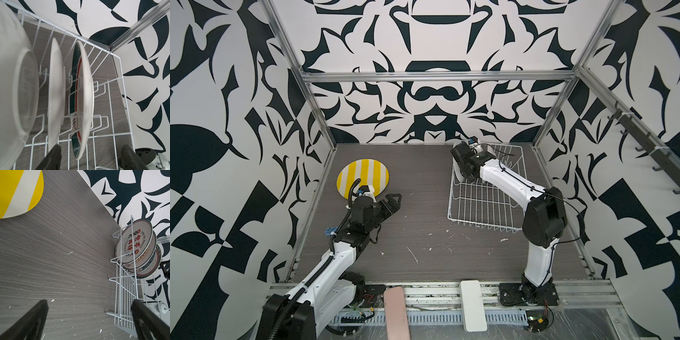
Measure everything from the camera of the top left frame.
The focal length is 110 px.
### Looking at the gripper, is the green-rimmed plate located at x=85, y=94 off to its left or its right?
left

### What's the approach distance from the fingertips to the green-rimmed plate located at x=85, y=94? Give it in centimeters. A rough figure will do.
5

